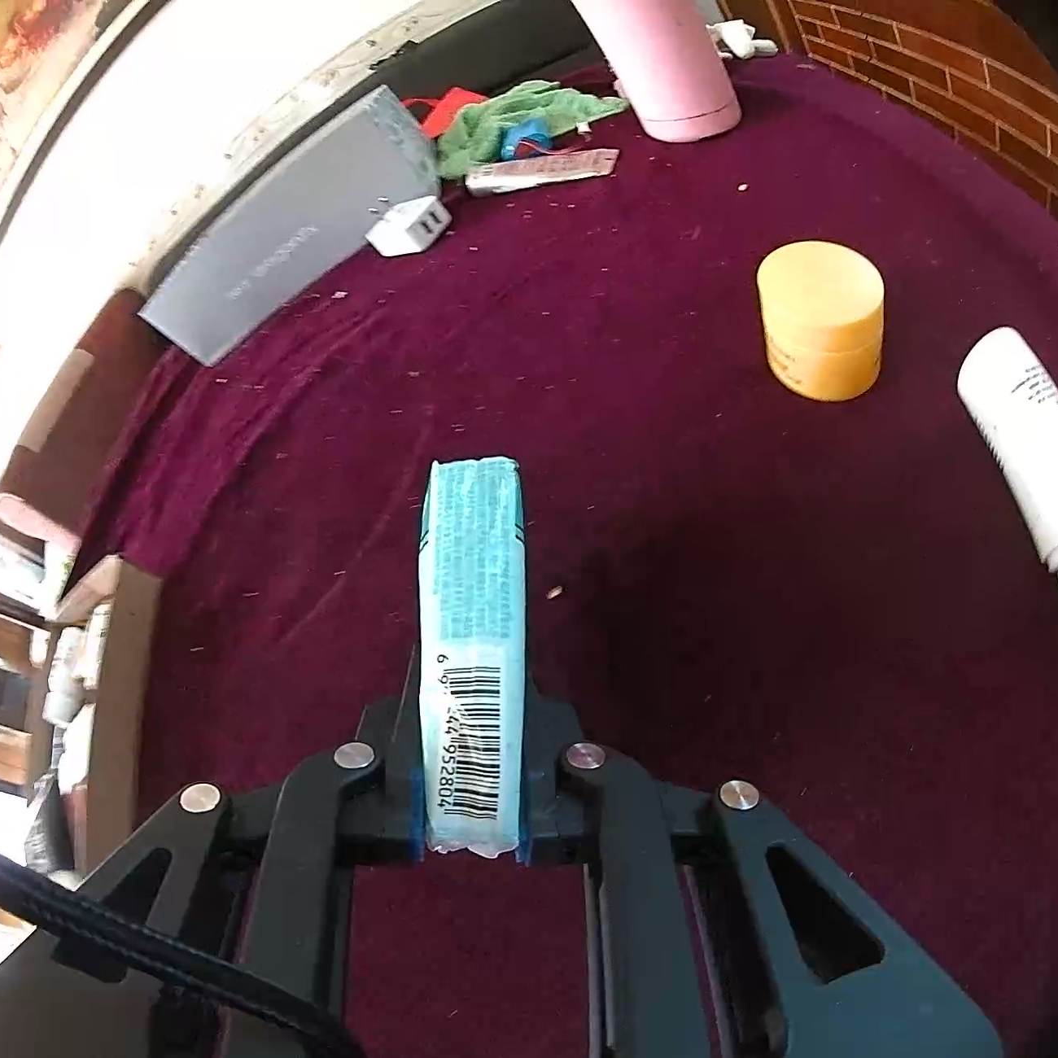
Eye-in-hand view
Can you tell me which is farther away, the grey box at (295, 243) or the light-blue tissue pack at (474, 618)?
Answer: The grey box
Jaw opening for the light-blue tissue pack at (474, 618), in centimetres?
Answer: 1.8 centimetres
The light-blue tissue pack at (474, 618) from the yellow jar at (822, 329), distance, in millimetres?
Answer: 113 millimetres
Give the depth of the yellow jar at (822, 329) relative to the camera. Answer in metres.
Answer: 0.097 metres
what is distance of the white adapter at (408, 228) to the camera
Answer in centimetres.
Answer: 28.1 centimetres
